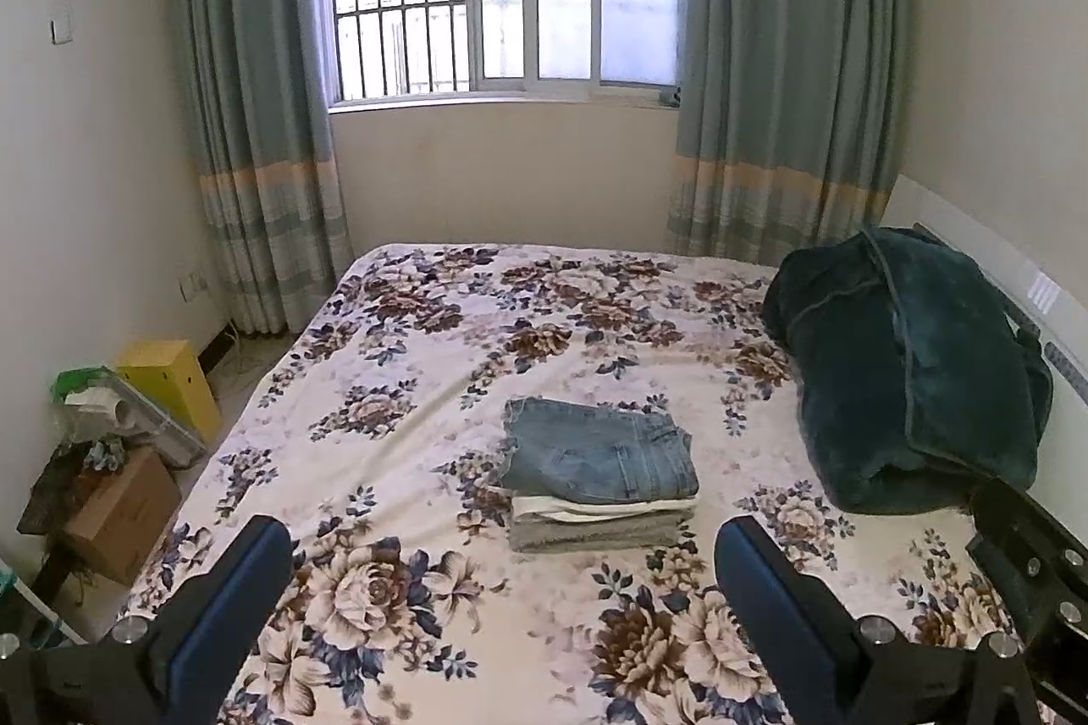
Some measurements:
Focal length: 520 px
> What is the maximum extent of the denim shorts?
12.1 in
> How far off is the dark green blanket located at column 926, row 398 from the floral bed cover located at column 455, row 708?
37.1 in
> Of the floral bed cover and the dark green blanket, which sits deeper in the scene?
the dark green blanket
